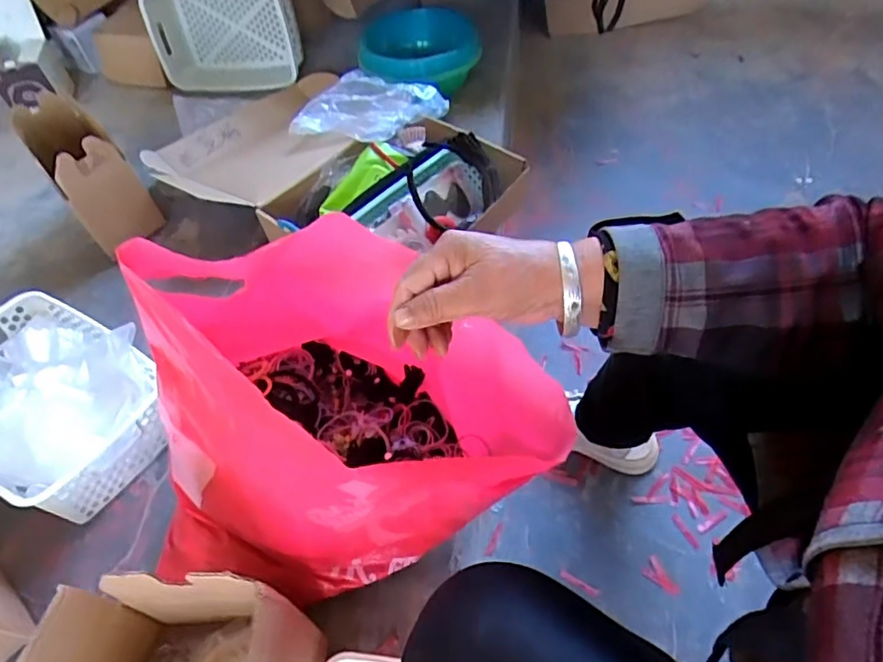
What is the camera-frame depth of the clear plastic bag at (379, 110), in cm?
97.9
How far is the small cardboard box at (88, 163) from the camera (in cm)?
93.9
